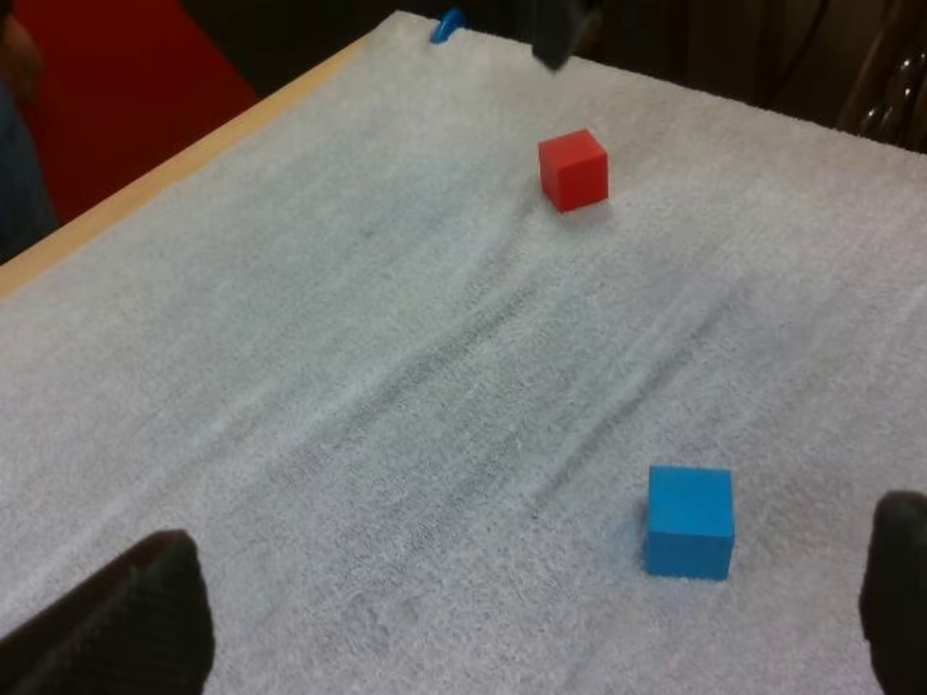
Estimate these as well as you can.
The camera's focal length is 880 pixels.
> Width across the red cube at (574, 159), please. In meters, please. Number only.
0.05
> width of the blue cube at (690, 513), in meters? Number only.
0.04
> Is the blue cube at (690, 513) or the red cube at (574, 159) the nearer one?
blue cube
